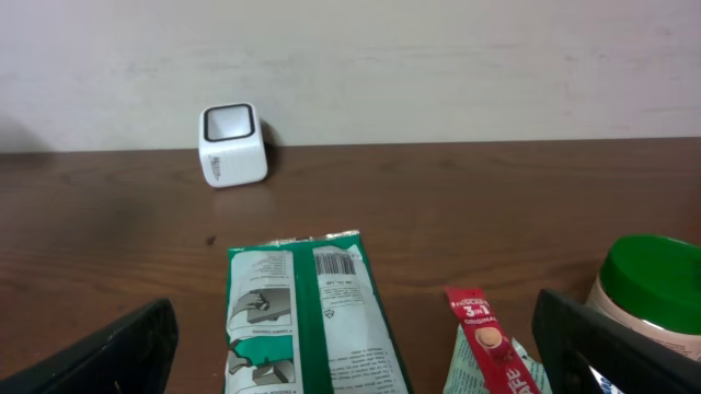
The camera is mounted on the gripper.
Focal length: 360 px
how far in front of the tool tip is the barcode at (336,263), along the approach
0.207 meters.
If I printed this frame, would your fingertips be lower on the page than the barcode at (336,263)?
Yes.
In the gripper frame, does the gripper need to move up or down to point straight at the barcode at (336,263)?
Down.
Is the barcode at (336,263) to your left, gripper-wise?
Yes.
